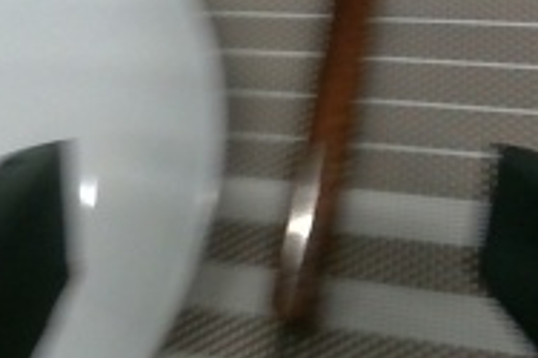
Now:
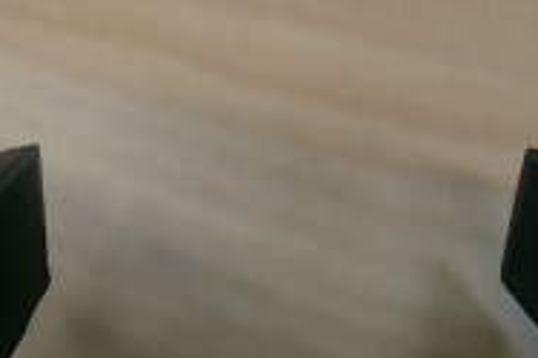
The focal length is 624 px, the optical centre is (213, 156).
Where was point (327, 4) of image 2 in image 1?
out of view
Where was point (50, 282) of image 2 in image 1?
on the gripper
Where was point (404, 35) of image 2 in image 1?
out of view
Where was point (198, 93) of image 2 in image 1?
out of view
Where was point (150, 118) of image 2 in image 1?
out of view
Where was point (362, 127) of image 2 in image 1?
out of view
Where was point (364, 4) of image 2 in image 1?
out of view
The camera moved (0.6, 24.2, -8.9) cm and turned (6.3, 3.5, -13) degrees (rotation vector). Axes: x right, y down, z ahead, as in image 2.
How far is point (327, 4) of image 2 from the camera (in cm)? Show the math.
Same point in image 1: out of view, so can't triangulate
Estimated depth ≈ 14.3 cm
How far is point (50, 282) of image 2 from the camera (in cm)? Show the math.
Same point in image 1: it moves with the camera, so can't triangulate
Estimated depth ≈ 11.3 cm
